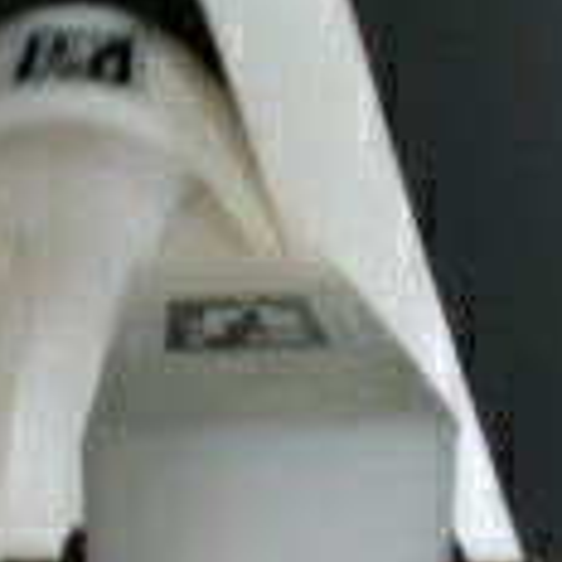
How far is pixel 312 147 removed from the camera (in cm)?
13.0

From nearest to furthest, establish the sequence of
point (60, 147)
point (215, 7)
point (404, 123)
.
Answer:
point (215, 7), point (60, 147), point (404, 123)

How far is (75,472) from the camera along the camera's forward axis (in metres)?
0.160

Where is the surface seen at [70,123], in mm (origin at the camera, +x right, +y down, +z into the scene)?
(-39, -16, 138)

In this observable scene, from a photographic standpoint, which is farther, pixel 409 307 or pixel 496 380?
pixel 496 380

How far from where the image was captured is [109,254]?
5.92 inches

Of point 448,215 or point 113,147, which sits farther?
point 448,215

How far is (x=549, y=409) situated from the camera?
0.186 m

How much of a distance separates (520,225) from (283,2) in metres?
0.075

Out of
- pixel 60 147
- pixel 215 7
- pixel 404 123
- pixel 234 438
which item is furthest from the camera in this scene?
pixel 404 123

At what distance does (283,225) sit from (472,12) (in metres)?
0.054

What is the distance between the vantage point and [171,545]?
0.073 meters

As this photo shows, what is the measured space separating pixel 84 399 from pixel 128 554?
0.286ft

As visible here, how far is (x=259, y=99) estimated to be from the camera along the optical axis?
0.414 ft

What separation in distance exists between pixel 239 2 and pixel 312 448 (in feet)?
0.195

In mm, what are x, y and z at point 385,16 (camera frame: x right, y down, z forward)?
(21, -30, 157)

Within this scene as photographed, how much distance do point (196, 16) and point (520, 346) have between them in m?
0.086

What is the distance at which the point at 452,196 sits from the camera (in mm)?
169

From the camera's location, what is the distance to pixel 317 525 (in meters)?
0.075

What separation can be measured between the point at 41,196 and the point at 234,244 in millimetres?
40

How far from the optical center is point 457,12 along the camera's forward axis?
15.9 cm

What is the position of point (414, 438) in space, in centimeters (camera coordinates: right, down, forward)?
(1.3, 0.8, 7.5)
